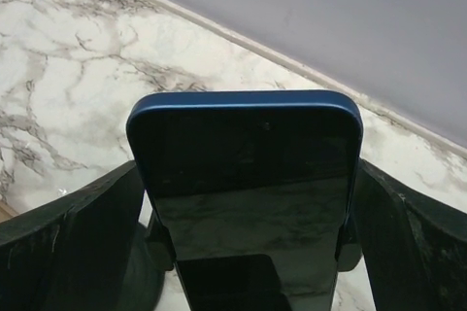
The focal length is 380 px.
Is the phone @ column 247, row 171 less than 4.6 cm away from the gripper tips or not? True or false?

True.

